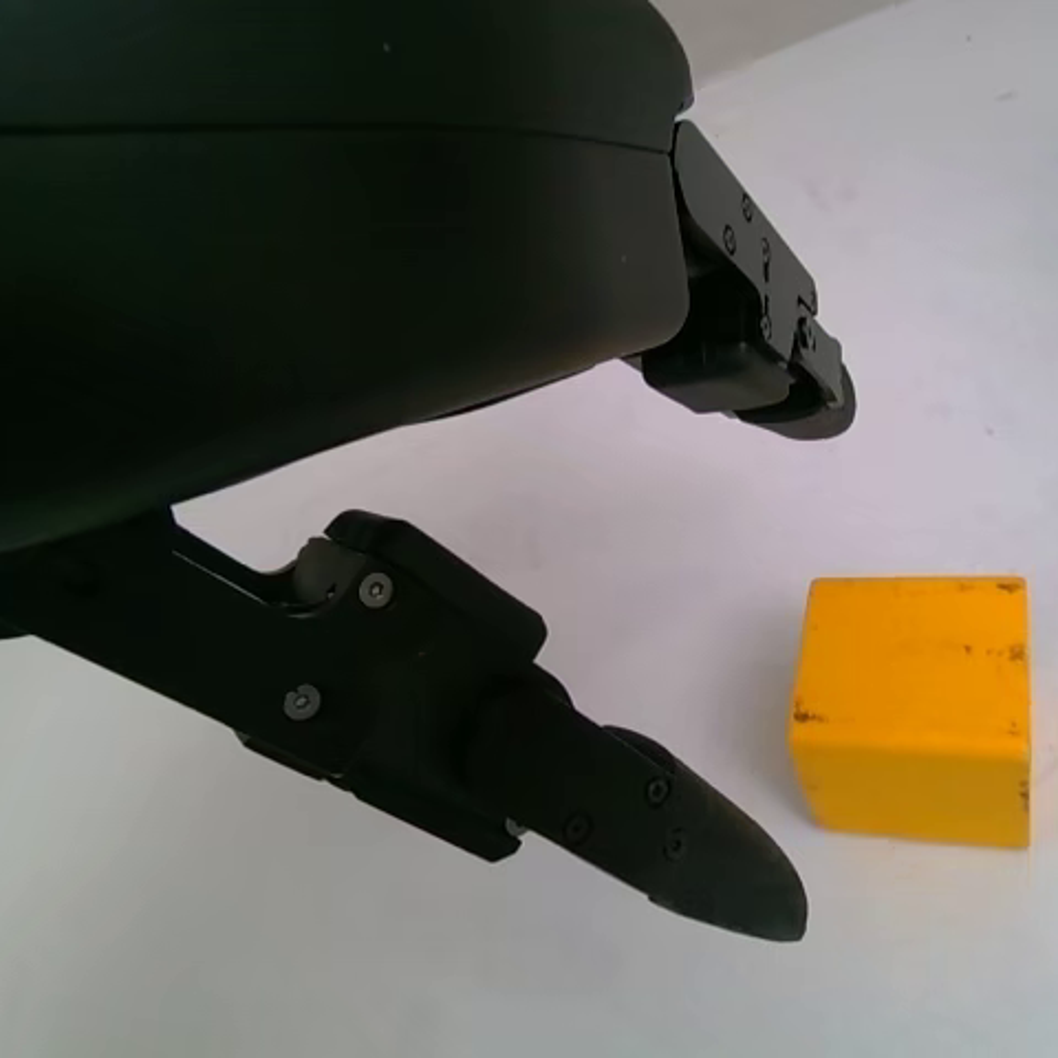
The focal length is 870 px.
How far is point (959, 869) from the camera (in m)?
0.211
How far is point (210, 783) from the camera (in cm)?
30.9
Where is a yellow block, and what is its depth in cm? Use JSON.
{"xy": [915, 706], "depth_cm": 18.9}
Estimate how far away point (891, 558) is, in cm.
27.4
